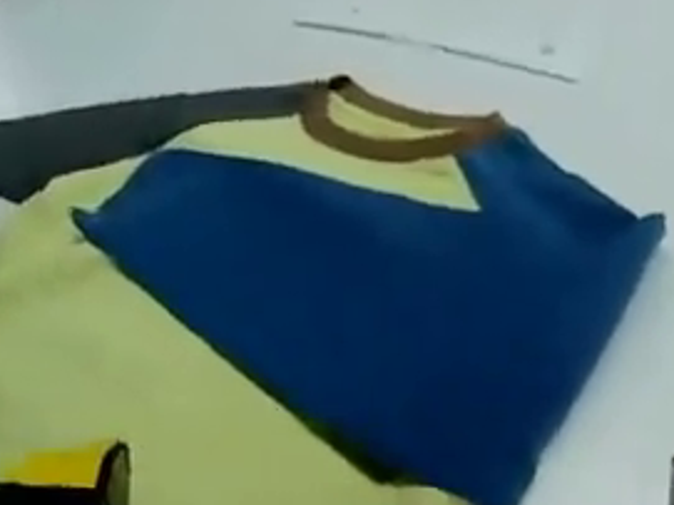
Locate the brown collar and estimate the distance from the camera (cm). <396, 125>, 32cm
